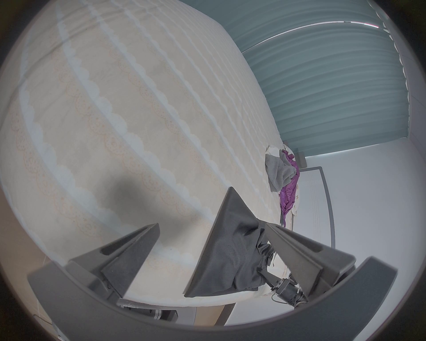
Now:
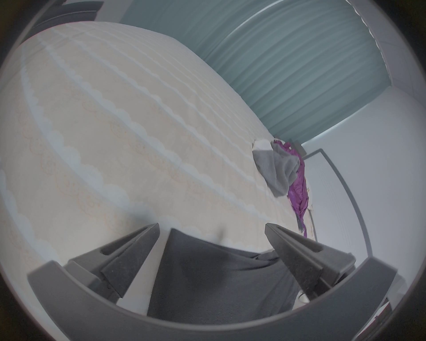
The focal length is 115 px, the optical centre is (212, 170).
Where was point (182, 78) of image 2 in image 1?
[233, 85]
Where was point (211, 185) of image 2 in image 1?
[244, 171]
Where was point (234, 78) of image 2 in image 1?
[264, 79]
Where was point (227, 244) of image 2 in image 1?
[245, 204]
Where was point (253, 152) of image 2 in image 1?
[266, 155]
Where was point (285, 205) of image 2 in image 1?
[275, 200]
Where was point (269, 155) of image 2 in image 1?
[275, 161]
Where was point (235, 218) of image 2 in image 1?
[250, 193]
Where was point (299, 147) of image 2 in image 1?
[302, 159]
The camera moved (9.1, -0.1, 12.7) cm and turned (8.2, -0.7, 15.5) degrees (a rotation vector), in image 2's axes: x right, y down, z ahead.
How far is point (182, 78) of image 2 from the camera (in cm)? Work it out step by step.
In image 1: (233, 85)
Lens distortion: too large to triangulate
Depth ≈ 27.4 cm
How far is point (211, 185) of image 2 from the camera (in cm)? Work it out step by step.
In image 1: (244, 171)
Lens distortion: small
With the camera's turn undone = (244, 171) rotated by (-8.2, 0.7, -15.5) degrees = (247, 178)
Disparity in x = 247 - 211 = 36 px
Pixels from centre = 247 - 212 = 35 px
Depth = (focal length * move right - pixels from centre * move ahead) / disparity = (115 * 9.1 - 35 * 12.7) / 36 = (1046.5 - 444.5) / 36 = 602 / 36 = 16.7 cm
